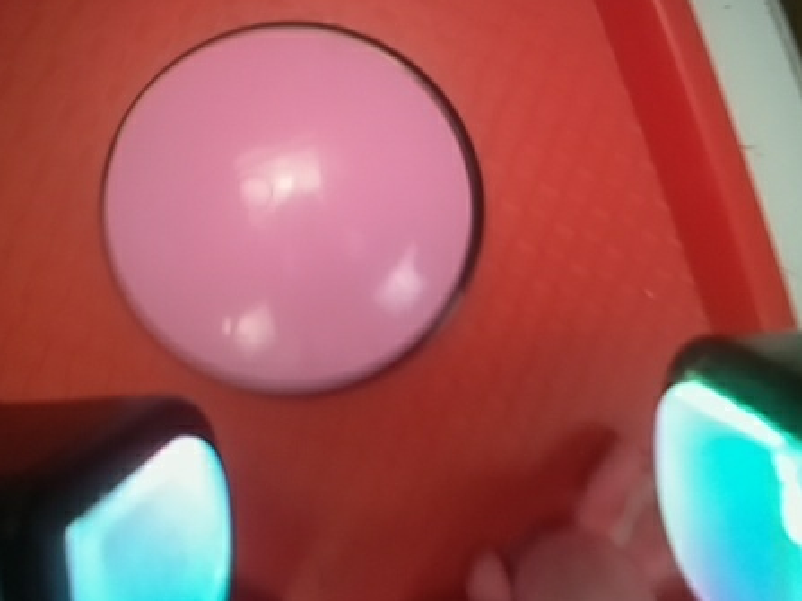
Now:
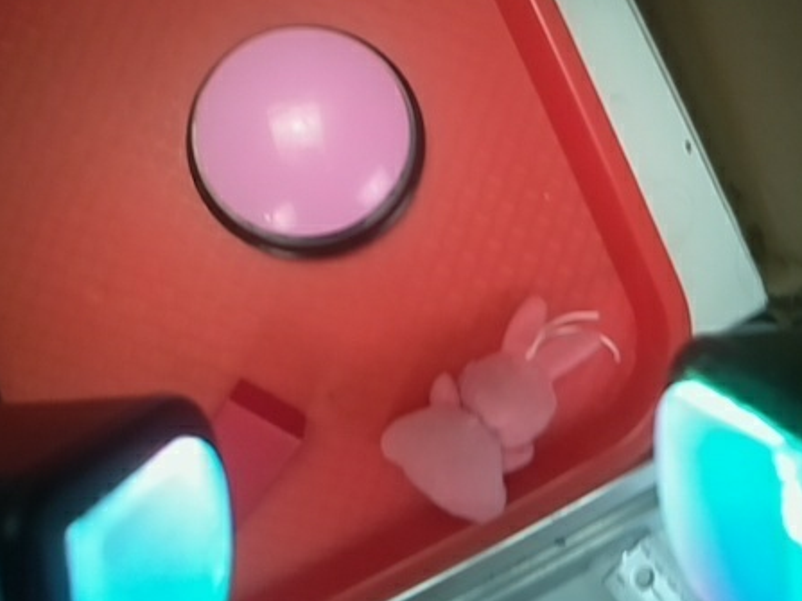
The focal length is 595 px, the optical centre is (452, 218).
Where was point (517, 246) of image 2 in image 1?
[603, 363]
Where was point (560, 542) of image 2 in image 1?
out of view
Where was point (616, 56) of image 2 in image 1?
[750, 85]
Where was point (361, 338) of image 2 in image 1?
[366, 499]
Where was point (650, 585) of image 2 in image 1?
out of view
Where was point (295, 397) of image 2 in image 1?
[263, 584]
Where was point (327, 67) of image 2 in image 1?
[335, 91]
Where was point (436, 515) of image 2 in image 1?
out of view
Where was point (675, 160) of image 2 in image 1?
out of view
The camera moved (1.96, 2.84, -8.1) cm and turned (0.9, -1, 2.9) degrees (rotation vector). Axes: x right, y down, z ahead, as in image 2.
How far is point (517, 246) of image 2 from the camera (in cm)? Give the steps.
Same point in image 1: (603, 363)
Lens distortion: small
Corrected for the turn = (603, 363) rotated by (-0.9, 1, -2.9) degrees = (622, 365)
Shift in y = 365 - 246 = 119 px
Pixels from centre = 365 - 218 = 147 px
Depth = (focal length · move down - pixels from centre · move ahead) / shift = (595 · 2.84 - 147 · (-8.1)) / 119 = (1689.8 - (-1190.7)) / 119 = 2880.5 / 119 = 24.2 cm
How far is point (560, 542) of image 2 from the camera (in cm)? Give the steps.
Same point in image 1: out of view, so can't triangulate
Depth ≈ 23.6 cm
